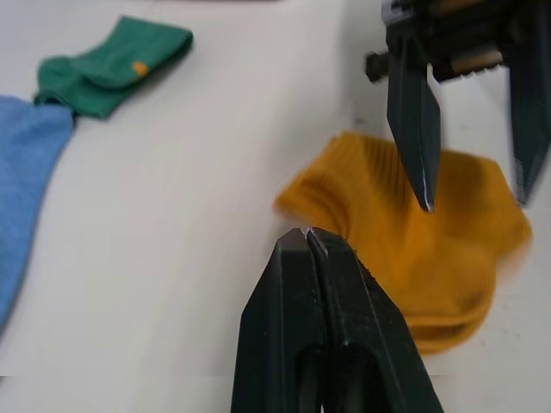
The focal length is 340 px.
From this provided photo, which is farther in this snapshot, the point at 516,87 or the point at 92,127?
the point at 92,127

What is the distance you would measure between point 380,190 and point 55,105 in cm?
24.4

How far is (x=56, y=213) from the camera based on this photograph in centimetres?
20.1

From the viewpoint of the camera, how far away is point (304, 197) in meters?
0.14

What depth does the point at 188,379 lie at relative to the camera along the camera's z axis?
14.0cm

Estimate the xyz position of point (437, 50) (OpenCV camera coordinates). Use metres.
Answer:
(0.069, -0.066, 0.143)

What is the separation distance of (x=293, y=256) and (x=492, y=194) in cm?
12.2

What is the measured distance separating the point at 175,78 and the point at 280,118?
105mm

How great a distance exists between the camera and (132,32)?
0.958 feet

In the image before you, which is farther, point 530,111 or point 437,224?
point 437,224

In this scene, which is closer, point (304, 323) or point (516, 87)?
point (304, 323)

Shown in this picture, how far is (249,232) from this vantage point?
17.6 centimetres

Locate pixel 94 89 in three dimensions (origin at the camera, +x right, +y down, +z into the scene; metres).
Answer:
(-0.136, -0.087, 0.254)

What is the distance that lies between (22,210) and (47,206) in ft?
0.04

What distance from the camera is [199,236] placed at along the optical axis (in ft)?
0.59

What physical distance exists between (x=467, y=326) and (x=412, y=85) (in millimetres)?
95

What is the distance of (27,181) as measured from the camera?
214 millimetres

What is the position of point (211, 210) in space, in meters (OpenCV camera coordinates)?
(-0.035, 0.003, 0.190)

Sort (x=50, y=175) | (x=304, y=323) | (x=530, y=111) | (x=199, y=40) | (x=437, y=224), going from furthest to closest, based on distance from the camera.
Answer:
(x=199, y=40), (x=50, y=175), (x=437, y=224), (x=530, y=111), (x=304, y=323)

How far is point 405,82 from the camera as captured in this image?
0.453 ft

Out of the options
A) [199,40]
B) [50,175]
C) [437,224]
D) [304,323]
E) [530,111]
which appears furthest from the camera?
[199,40]

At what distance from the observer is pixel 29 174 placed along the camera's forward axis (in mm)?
218

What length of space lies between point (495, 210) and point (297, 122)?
124 millimetres
